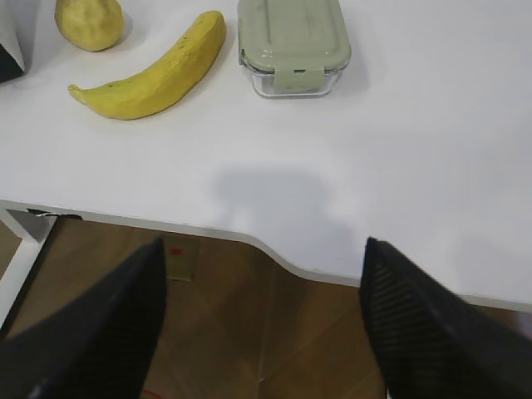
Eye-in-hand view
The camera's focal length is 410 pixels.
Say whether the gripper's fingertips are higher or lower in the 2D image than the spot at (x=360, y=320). higher
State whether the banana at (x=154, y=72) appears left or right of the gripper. left
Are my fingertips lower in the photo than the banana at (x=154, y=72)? yes
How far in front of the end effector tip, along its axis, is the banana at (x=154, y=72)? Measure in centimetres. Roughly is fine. 31 centimetres
